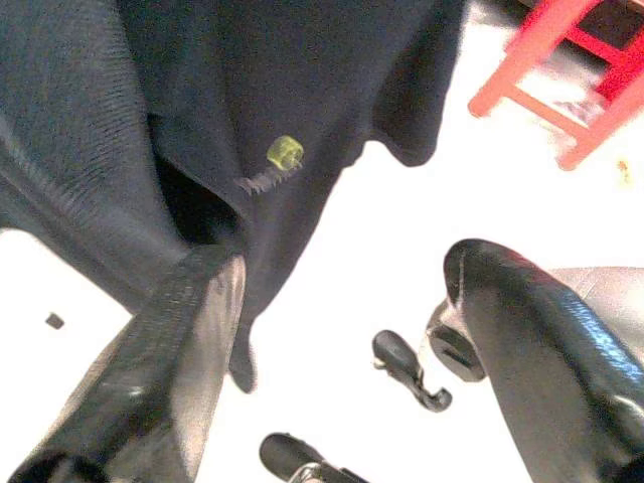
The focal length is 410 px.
What's the distance to pixel x=244, y=416 from the camera position? Roughly is fine. -> 725 millimeters.
camera to pixel x=407, y=342 distance pls
Roughly is fine. -> 802 millimeters.
Let me know the depth of pixel x=617, y=65. Roughly is fine. -> 1134 millimeters.
Distance to pixel x=325, y=443 exceeds distance to pixel x=571, y=372 by how much? Roughly is fine. -> 665 millimeters.
Which has more distance from the camera: pixel x=509, y=66 or pixel x=606, y=332? -> Pixel x=509, y=66.
